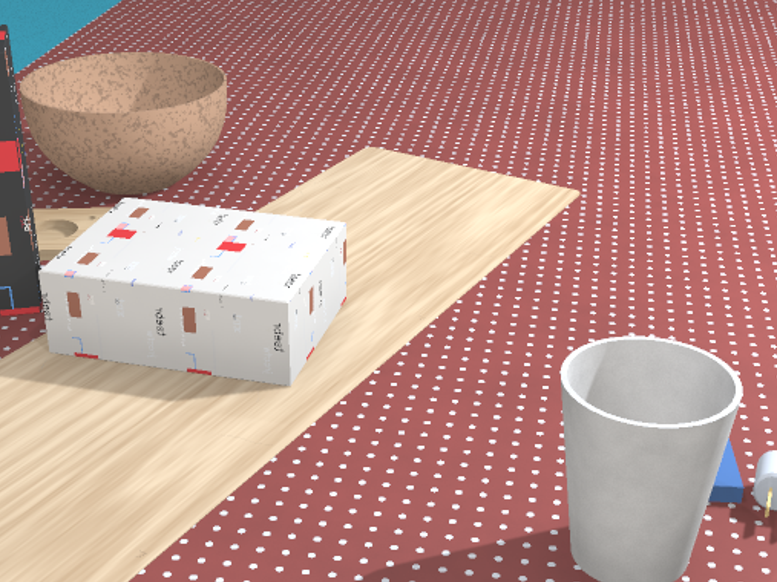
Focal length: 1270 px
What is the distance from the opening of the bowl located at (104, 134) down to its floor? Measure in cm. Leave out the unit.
8
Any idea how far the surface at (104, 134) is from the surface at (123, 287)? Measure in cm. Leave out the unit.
24
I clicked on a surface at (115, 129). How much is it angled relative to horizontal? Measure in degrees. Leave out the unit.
87
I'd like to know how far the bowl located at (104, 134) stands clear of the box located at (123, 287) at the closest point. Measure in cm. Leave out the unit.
10
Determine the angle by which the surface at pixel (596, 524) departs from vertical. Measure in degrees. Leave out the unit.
7
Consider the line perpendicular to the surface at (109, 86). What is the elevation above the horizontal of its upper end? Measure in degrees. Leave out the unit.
11
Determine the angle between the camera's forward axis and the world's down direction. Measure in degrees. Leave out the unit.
63
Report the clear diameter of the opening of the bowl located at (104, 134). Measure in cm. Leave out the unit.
16
